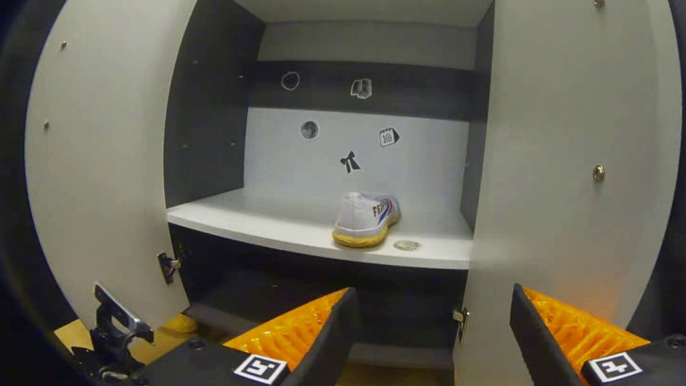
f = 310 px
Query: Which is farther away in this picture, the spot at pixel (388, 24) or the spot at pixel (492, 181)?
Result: The spot at pixel (388, 24) is further away.
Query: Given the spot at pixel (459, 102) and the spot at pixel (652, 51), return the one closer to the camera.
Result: The spot at pixel (652, 51) sits closer.
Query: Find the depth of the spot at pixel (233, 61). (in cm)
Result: I'd say 54 cm.
